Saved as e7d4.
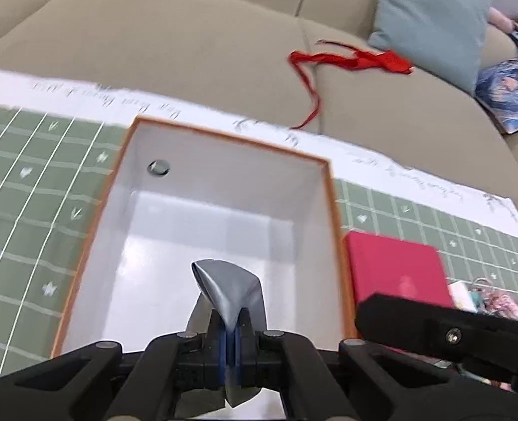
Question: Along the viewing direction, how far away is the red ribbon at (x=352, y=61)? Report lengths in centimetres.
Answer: 82.3 cm

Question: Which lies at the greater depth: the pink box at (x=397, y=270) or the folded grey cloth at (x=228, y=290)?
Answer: The pink box

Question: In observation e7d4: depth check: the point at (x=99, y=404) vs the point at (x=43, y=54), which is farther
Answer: The point at (x=43, y=54)

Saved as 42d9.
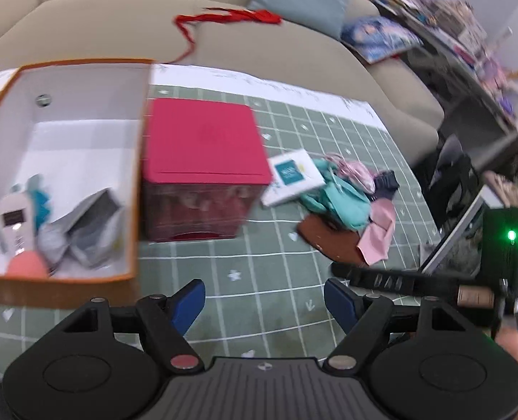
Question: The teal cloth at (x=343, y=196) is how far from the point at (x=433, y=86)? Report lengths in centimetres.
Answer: 197.6 cm

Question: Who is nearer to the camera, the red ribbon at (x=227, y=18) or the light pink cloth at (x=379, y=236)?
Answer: The light pink cloth

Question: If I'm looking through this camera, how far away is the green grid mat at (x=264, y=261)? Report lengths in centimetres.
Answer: 33.2 cm

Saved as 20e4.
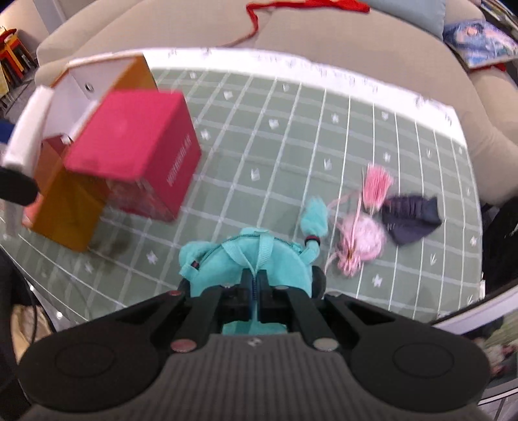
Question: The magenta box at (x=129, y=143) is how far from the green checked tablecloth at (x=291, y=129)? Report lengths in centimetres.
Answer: 23.8 cm

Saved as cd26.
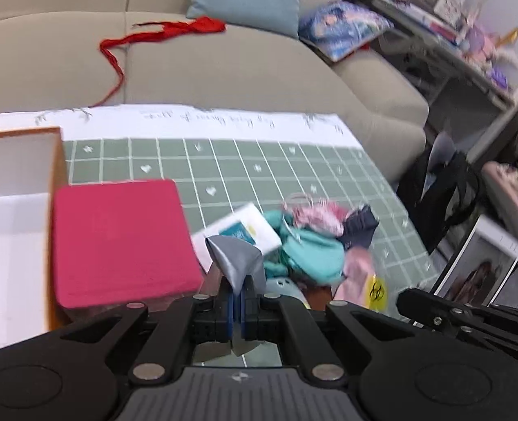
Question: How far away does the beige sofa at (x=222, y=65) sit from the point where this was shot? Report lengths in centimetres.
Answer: 70.9 cm

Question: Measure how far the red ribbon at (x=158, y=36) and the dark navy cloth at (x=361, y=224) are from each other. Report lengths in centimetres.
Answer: 67.1 cm

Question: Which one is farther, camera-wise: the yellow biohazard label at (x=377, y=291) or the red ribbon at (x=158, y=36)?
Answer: The red ribbon

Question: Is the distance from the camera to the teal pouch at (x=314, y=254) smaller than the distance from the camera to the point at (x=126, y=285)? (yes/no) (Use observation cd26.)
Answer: No

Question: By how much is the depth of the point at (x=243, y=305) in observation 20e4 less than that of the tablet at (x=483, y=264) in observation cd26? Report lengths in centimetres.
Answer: 23.3 cm

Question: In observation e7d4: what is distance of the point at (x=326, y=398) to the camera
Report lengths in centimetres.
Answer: 6.6 cm

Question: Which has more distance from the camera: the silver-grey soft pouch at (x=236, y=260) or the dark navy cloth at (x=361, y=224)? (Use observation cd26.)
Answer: The dark navy cloth

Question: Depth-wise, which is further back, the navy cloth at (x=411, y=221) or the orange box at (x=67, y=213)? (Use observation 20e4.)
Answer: The navy cloth

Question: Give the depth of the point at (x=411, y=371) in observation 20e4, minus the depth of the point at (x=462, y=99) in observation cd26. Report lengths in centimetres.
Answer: -164.1 cm

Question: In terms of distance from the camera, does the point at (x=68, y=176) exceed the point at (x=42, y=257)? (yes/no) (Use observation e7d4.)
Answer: Yes

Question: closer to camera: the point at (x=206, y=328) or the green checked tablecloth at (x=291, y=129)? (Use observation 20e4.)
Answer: The point at (x=206, y=328)

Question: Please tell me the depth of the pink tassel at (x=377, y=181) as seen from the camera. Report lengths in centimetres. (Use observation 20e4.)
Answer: 31.6 cm

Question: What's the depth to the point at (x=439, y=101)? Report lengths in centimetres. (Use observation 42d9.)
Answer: 169.2 cm

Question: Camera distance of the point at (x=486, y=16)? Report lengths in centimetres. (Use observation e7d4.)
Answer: 100.3 cm

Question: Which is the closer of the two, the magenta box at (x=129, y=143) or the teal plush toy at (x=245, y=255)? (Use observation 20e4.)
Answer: The teal plush toy

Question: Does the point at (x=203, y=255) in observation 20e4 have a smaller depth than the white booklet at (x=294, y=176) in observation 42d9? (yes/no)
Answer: Yes

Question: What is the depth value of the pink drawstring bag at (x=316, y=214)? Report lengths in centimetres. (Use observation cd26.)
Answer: 40.9 cm

